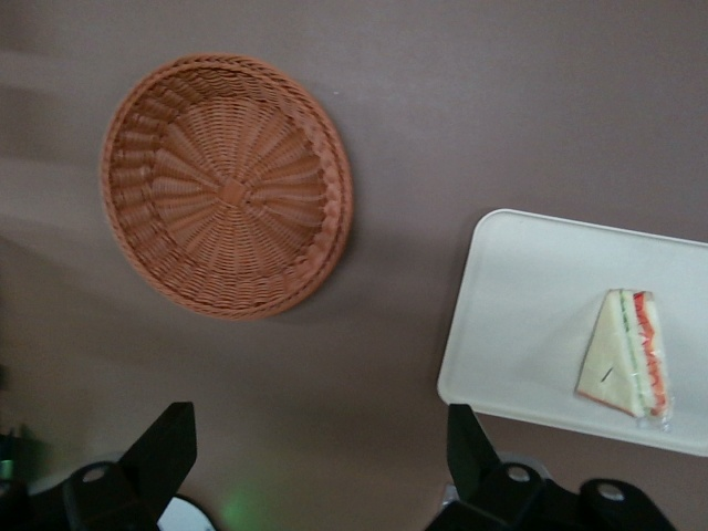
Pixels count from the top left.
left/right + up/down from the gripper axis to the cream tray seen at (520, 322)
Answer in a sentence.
It's 8.5 inches to the right and 2.8 inches down.

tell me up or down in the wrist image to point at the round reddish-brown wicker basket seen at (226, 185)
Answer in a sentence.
Shift up.

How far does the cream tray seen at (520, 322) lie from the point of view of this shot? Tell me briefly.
20.8 inches from the camera.

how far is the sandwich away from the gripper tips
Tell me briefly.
Something like 17.1 inches.

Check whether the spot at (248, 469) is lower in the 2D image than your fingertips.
Yes.

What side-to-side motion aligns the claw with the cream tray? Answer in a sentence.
That's 8.5 inches to the right.

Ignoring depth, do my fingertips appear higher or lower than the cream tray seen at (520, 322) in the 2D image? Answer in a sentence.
The fingertips are lower in the 2D image.

